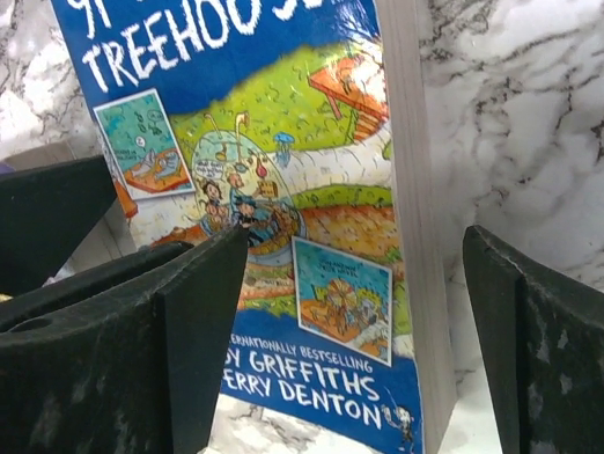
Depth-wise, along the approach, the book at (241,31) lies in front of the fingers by 32 mm.
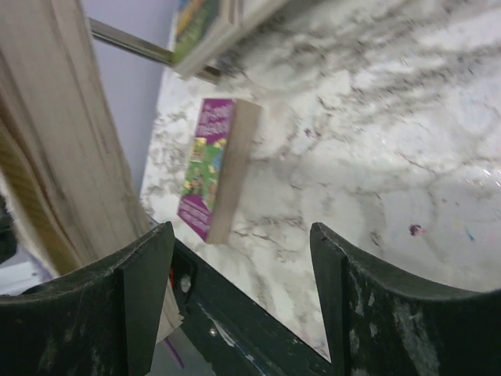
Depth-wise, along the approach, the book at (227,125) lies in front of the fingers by 249 mm.
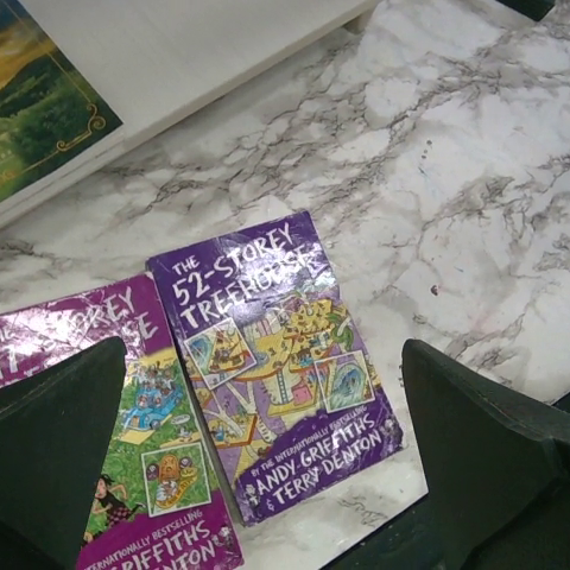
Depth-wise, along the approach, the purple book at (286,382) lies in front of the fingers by 83 mm.
